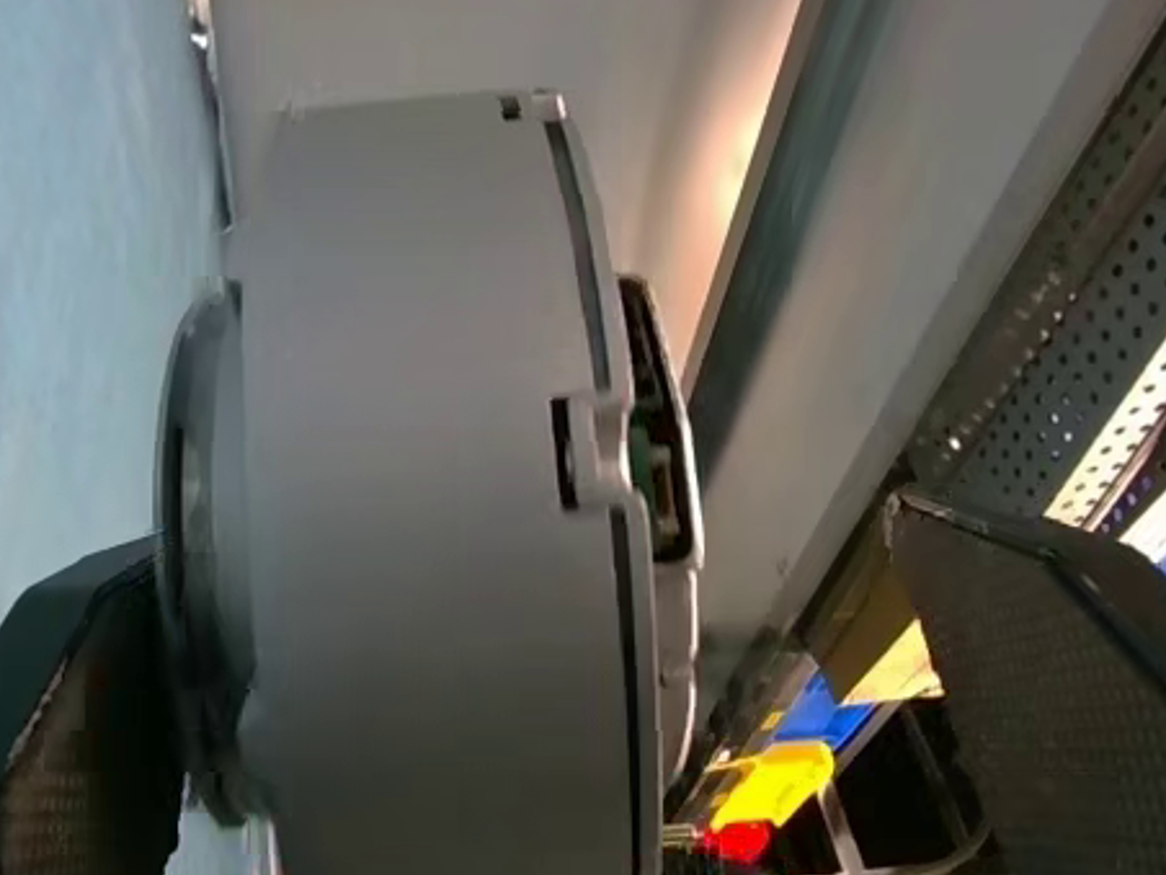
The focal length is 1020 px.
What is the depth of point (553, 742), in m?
0.077
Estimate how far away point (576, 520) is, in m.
0.077
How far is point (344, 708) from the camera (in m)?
0.075
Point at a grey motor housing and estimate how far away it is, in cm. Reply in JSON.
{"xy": [432, 527], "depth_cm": 7.5}
